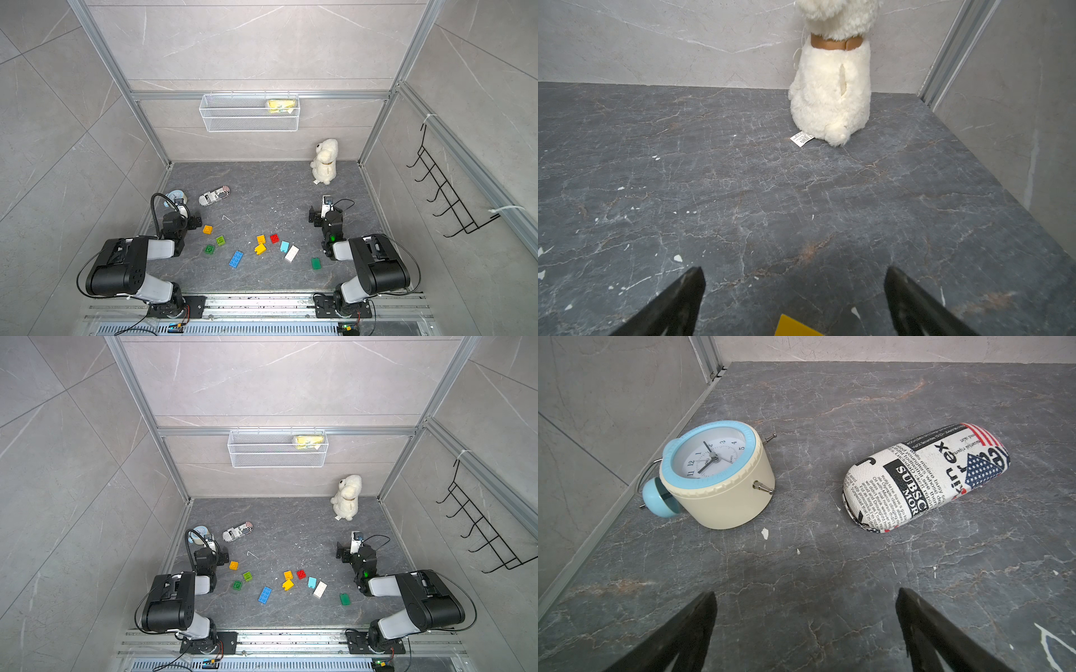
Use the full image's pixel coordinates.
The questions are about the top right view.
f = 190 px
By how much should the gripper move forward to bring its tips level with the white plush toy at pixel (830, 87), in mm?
roughly 196mm
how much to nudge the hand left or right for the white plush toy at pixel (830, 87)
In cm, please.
right 4.0cm
